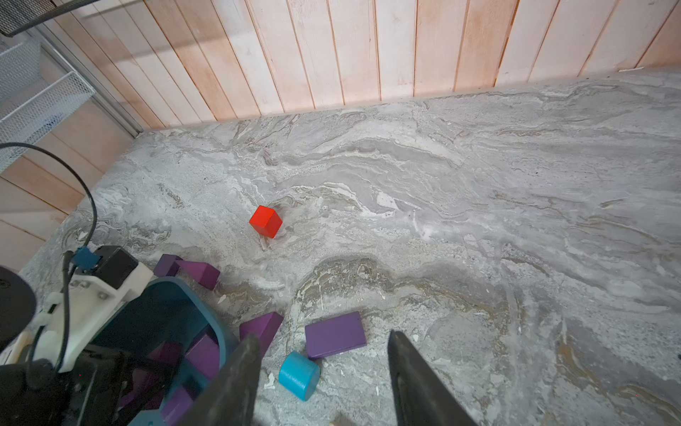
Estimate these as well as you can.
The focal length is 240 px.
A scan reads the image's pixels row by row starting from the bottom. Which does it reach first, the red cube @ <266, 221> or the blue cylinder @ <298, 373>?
the blue cylinder
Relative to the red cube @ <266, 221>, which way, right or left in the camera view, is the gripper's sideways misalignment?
right
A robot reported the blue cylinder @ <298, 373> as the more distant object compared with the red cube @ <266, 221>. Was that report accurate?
no
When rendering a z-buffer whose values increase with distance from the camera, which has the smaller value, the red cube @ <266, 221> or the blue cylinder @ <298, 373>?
the blue cylinder
